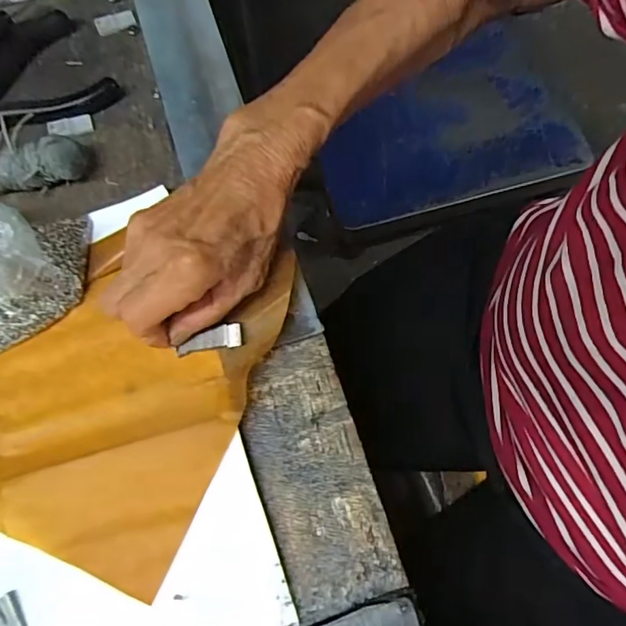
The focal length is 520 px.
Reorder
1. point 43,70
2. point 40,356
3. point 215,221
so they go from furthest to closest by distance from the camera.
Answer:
point 43,70, point 40,356, point 215,221

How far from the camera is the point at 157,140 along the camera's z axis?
0.362 m

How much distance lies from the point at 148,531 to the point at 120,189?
21.8 centimetres

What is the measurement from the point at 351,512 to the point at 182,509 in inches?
3.37

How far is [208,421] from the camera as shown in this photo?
274mm

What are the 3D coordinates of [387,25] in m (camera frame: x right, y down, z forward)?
(0.041, -0.157, 0.285)

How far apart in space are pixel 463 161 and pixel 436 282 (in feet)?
2.046

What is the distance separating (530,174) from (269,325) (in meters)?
0.850

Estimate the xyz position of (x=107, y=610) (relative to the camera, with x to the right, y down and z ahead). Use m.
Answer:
(-0.100, 0.145, 0.250)

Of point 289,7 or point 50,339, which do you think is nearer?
point 50,339

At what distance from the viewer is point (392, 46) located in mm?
287

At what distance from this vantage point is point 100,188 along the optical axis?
35.1 centimetres

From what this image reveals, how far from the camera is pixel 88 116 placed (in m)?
0.370

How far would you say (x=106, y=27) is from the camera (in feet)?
1.316

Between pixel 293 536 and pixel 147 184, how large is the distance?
23.9cm

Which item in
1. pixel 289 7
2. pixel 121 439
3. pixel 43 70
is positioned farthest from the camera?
pixel 289 7

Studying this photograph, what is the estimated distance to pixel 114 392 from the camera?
294mm

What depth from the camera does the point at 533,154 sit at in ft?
3.223

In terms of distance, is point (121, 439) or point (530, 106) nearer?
point (121, 439)

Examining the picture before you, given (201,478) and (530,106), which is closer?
(201,478)

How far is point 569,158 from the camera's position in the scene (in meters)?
0.980

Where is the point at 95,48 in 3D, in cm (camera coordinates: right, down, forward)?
(-16.0, -19.5, 39.5)

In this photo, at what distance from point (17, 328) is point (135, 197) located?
10.7 centimetres
